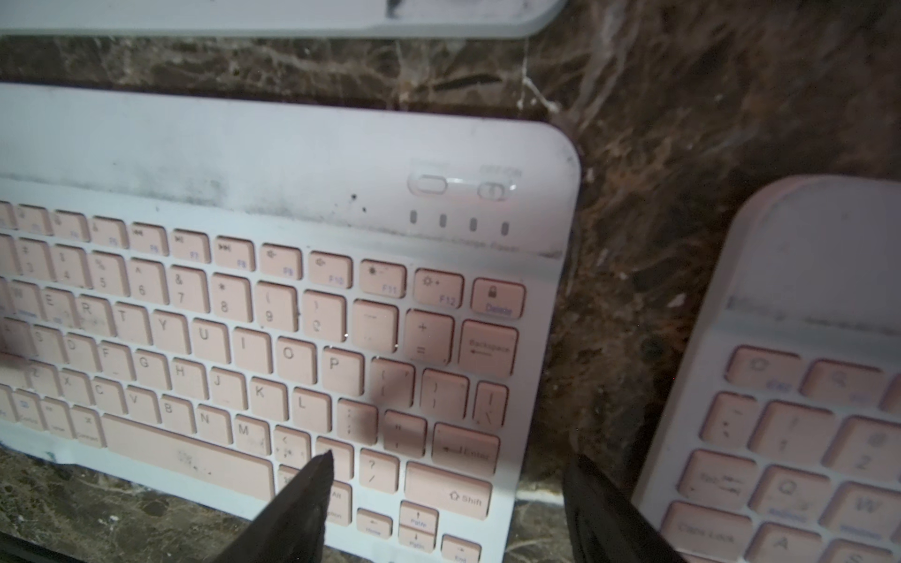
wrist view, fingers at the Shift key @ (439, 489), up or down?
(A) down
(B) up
A
